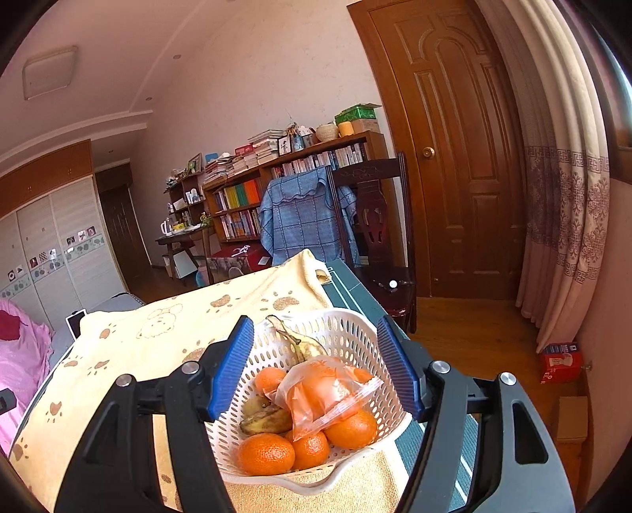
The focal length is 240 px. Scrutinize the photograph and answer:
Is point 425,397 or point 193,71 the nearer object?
point 425,397

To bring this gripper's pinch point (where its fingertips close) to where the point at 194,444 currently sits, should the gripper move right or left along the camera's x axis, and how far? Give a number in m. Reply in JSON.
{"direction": "left", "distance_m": 0.032}

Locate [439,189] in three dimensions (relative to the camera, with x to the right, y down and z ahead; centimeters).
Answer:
(73.5, -40.7, 124.3)

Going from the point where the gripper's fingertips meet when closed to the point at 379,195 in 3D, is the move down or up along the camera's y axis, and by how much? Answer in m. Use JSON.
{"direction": "up", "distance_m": 0.345}

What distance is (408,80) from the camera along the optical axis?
3.466 ft

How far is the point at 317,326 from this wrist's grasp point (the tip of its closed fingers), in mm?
127

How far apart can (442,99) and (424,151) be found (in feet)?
1.152

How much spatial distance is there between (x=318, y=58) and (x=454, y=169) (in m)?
1.173

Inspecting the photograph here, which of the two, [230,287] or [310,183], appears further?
[310,183]

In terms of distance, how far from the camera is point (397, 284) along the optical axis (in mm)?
1008

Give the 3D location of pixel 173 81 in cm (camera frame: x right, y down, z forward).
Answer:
(-189.2, -240.1, 220.1)

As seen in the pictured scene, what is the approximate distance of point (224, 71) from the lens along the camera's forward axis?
1715 millimetres

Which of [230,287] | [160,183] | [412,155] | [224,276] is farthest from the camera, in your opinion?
[160,183]

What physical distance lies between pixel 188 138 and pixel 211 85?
29.89 inches

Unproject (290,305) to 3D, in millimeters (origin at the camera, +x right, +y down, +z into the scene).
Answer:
(-39, 77, 397)

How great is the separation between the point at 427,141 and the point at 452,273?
32.52 inches

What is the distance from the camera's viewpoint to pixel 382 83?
1143 millimetres

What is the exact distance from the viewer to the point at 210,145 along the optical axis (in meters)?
2.179

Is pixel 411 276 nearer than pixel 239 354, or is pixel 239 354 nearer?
pixel 239 354

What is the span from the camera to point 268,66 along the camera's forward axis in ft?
4.831

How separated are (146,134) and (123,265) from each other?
2674 mm

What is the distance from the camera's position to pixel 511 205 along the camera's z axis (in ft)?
3.303

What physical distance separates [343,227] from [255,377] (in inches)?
42.50

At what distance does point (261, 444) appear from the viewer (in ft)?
0.413

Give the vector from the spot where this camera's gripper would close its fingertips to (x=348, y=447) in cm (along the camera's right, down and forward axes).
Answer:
(2.6, 11.3, 1.9)

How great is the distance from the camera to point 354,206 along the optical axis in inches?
47.67

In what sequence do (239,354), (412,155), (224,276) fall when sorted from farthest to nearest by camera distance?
1. (224,276)
2. (412,155)
3. (239,354)
